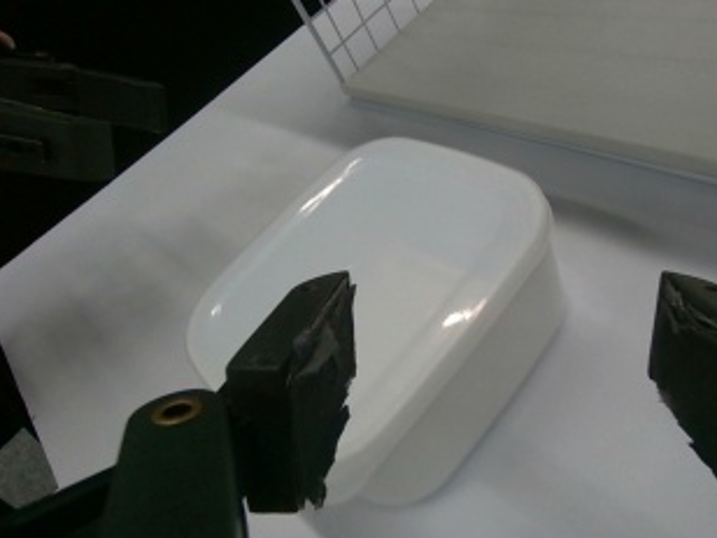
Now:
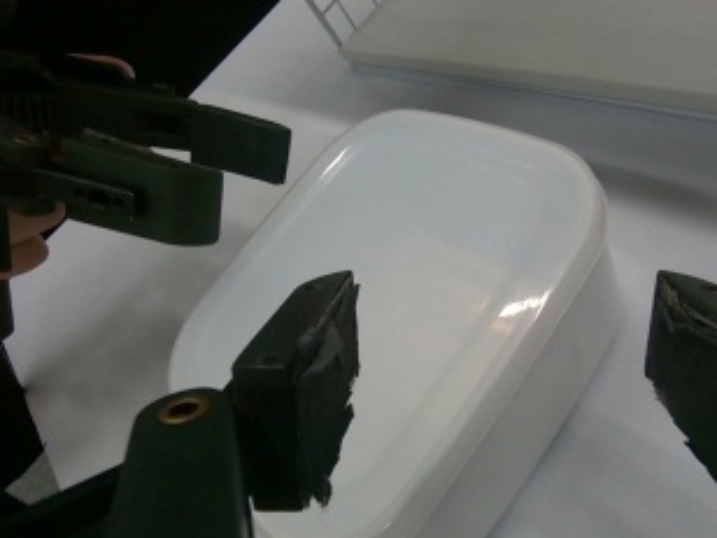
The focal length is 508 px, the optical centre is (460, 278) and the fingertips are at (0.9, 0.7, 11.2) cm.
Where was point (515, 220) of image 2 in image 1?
[477, 230]
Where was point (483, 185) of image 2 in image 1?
[455, 201]
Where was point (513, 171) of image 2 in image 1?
[480, 191]
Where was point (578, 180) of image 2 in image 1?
[531, 201]
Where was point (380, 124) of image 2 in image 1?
[374, 149]
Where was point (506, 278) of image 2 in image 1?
[463, 276]
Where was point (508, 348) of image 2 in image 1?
[456, 332]
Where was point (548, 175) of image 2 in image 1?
[507, 197]
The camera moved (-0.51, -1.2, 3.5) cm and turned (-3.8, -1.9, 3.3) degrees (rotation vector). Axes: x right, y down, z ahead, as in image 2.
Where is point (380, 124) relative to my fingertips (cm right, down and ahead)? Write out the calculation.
Match in image 1: (374, 149)
Lens distortion: small
Without the rotation = (374, 149) rotated by (3.8, 1.9, -3.3) degrees = (381, 118)
Shift in y = 118 − 124 = -6 px, too small to triangulate
Depth ≈ 18.1 cm
Right of the camera = (x − centre x) × depth ÷ focal length = (380 − 460) × 18.1 ÷ 508 = -2.9 cm
Down from the camera = (y − centre y) × depth ÷ focal length = (124 − 278) × 18.1 ÷ 508 = -5.5 cm
From the fingertips = (right, down, depth) − fingertips = (-2.9, -5.5, 18.1) − (0.9, 0.7, 11.2) = (-3.8, -6.2, 6.9) cm
Is that point where the fingertips would close? no
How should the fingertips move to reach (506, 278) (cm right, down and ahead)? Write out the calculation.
Match in image 1: (463, 276)
Lens distortion: small
Without the rotation = (463, 276) rotated by (3.8, 1.9, -3.3) degrees = (479, 242)
Shift in y = 242 − 278 = -36 px
Pixels from centre = 242 − 278 = -36 px
Depth = (focal length × move down − pixels from centre × move ahead) ÷ shift = (508 × (-1.2) − (-36) × 3.5) ÷ (-36) = (-609.6 − (-126)) ÷ (-36) = -483.6 ÷ (-36) = 13.4 cm
Right of the camera = (x − centre x) × depth ÷ focal length = (506 − 460) × 13.4 ÷ 508 = 1.2 cm
Down from the camera = (y − centre y) × depth ÷ focal length = (278 − 278) × 13.4 ÷ 508 = 0.0 cm
From the fingertips = (right, down, depth) − fingertips = (1.2, 0.0, 13.4) − (0.9, 0.7, 11.2) = (0.3, -0.7, 2.2) cm
Is that point where the fingertips would close? no
